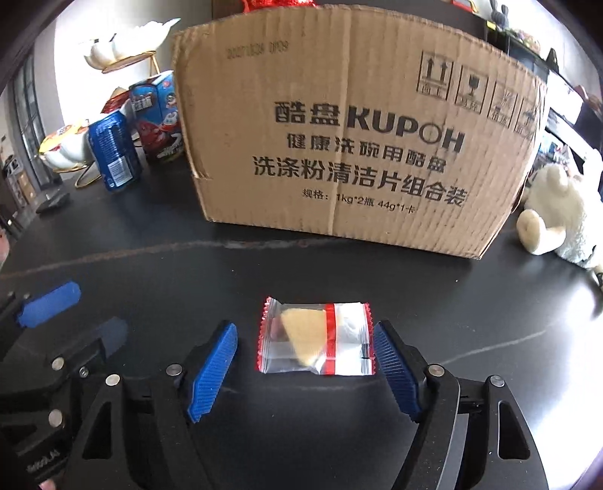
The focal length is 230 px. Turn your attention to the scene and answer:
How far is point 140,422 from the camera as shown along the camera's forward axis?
84 mm

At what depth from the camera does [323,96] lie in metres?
0.10

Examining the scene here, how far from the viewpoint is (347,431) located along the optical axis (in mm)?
92

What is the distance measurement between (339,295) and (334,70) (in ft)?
0.42

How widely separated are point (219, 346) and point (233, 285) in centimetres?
6.2

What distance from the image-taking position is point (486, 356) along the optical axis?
0.11 m

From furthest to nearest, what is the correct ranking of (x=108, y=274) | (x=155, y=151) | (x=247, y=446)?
1. (x=155, y=151)
2. (x=108, y=274)
3. (x=247, y=446)

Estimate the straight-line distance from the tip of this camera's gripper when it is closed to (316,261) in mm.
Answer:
49

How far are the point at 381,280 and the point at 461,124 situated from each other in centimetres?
11.2

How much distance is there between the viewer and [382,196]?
134 millimetres

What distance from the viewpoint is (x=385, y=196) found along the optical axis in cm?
13.4

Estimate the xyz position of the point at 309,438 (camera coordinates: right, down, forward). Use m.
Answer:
(0.002, 0.088, 0.090)

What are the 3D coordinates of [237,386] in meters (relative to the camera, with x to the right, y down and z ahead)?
(-0.036, 0.067, 0.107)

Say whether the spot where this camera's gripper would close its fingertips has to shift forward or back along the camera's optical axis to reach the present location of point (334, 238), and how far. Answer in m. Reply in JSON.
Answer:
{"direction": "forward", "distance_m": 0.048}

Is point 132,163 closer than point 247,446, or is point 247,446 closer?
point 247,446

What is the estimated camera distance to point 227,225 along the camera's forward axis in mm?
187

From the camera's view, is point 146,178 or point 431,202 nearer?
point 431,202

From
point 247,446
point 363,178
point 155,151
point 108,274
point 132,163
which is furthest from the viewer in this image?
point 155,151

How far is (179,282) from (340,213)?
0.12 m

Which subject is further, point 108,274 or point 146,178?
point 146,178

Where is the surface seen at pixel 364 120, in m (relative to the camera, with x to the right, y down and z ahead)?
(0.031, -0.072, 0.101)

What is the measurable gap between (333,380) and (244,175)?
13.3cm

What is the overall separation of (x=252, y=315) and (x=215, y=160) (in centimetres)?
10.2

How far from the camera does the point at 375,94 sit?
89 millimetres

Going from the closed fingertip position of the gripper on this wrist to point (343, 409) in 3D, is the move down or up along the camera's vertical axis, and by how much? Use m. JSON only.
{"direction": "down", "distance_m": 0.040}

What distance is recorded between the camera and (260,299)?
0.14m

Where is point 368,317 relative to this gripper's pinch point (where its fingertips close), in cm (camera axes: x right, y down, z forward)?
(3.6, -0.3, 0.1)
